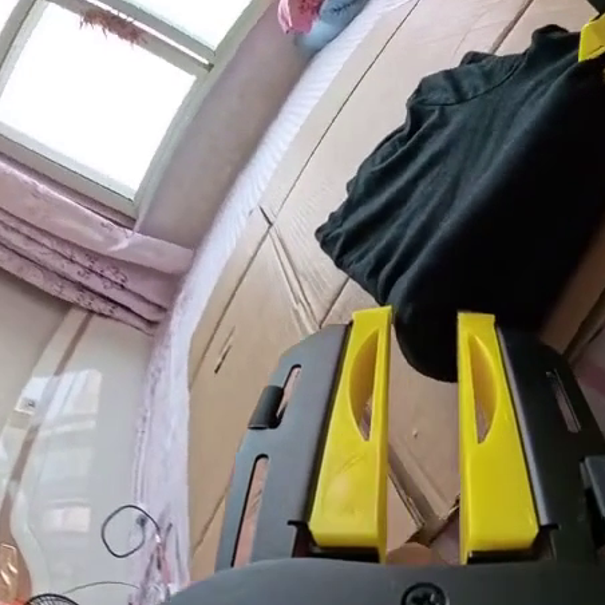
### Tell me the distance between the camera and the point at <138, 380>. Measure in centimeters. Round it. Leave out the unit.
381

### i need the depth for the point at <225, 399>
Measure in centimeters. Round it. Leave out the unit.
139

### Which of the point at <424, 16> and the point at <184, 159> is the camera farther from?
point at <184, 159>

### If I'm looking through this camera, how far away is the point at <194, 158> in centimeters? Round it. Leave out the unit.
433

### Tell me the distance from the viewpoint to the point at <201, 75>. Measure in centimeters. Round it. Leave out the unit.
433

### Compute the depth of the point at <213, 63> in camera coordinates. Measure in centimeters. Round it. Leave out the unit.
423

